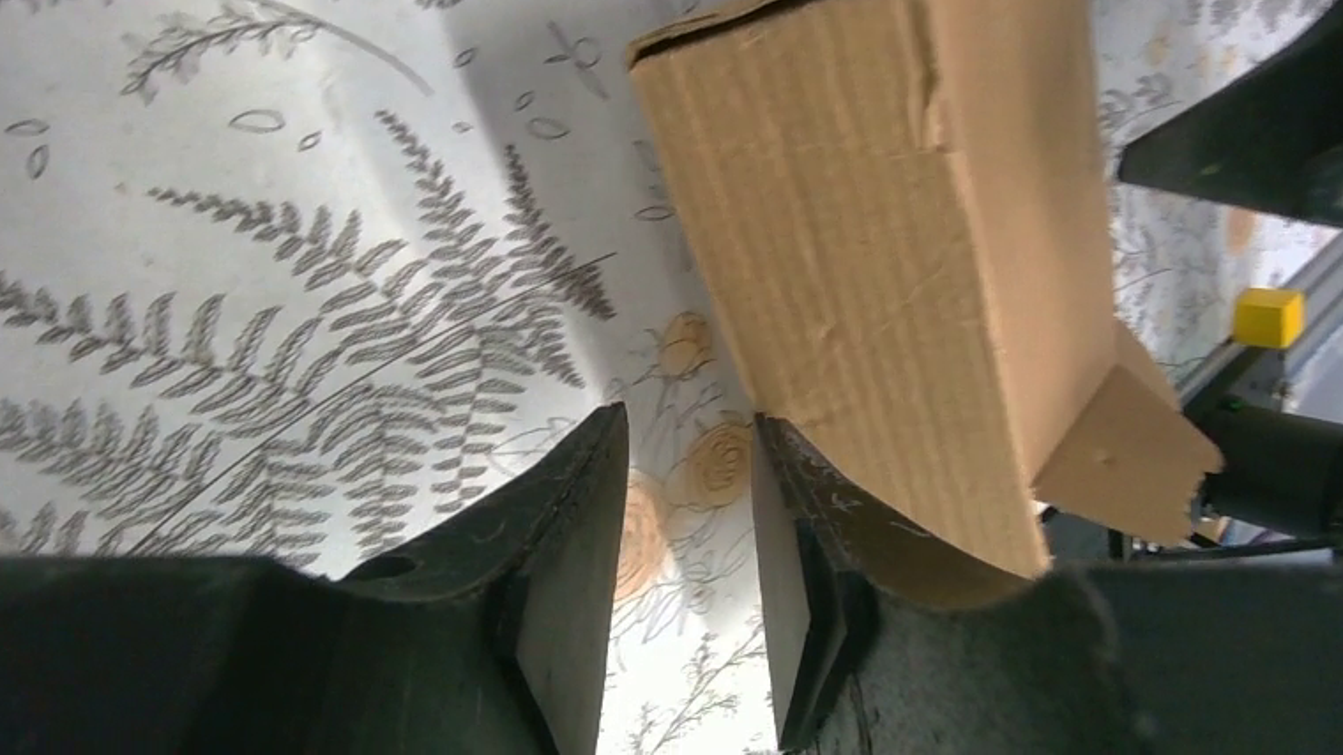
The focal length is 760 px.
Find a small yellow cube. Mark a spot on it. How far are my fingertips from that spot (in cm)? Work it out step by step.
Where the fingertips would meet: at (688, 434), depth ≈ 14.9 cm
Small yellow cube: at (1271, 308), depth ≈ 42.0 cm
Ahead = object depth - fingertip depth = 42.0 - 14.9 = 27.1 cm
Right of the fingertips ≈ 32.2 cm
Down from the fingertips ≈ -3.6 cm
Straight-line distance = √(ahead² + right² + down²) = √(27.1² + 32.2² + (-3.6)²) = 42.2 cm
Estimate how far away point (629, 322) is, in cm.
19.9
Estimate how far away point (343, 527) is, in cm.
16.4
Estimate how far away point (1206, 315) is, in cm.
41.3
